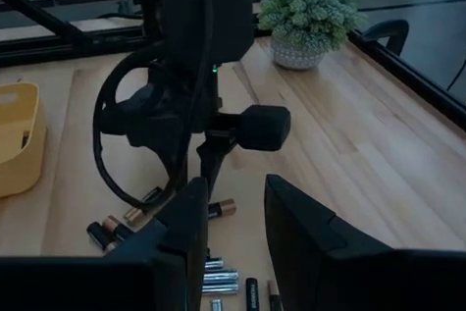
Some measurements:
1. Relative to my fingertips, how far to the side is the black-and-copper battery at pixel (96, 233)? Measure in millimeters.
109 millimeters to the left
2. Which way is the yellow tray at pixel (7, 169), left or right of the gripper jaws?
left
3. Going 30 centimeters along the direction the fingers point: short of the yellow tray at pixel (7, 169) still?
no
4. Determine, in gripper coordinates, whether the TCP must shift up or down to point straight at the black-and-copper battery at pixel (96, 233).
down
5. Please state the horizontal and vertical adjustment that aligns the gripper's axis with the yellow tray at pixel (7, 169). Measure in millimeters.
206 millimeters to the left / 89 millimeters down
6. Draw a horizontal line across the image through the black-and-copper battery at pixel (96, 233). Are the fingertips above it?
yes
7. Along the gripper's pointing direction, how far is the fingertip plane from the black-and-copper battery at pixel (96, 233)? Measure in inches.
about 6.2 inches
